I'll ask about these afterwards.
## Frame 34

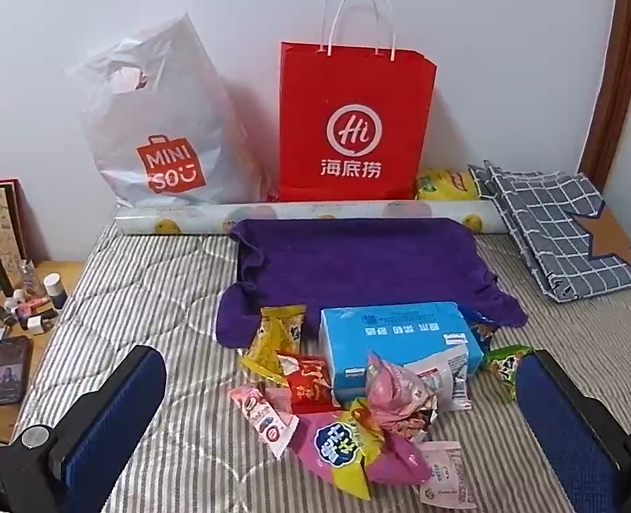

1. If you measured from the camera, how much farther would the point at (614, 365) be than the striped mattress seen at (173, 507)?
13.7 cm
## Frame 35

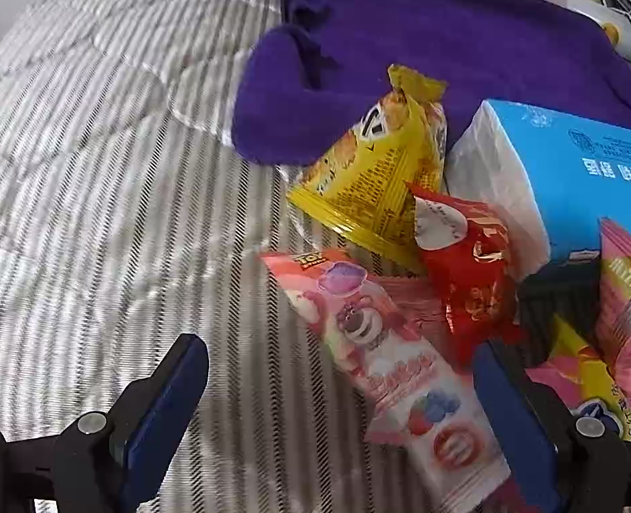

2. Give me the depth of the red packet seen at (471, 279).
14.0 cm
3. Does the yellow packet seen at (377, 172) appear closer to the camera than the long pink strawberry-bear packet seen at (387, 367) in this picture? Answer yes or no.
No
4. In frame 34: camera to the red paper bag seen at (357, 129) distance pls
60.7 cm
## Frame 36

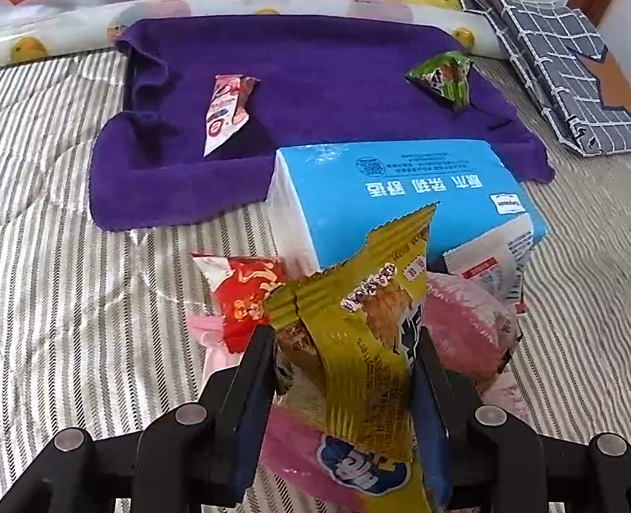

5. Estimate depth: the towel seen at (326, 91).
34.8 cm
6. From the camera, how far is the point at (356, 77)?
37.0 cm
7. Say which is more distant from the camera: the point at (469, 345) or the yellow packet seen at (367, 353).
The point at (469, 345)
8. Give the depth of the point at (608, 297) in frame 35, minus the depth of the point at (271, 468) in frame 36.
-2.5 cm
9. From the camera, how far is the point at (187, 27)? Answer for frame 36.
33.0 cm
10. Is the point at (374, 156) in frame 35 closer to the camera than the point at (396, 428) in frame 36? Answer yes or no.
No
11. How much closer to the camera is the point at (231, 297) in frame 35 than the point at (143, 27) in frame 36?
14.0 cm
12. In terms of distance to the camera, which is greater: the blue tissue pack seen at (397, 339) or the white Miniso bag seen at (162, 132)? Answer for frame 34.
The white Miniso bag
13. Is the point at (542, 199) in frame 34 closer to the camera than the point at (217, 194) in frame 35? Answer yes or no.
No
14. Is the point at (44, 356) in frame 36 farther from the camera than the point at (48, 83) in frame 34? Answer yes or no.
No
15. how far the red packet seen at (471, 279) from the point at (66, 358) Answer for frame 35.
16.3 cm
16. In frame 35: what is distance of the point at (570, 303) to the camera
19.0 cm
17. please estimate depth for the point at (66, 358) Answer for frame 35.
14.6 cm
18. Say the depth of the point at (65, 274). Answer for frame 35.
16.2 cm
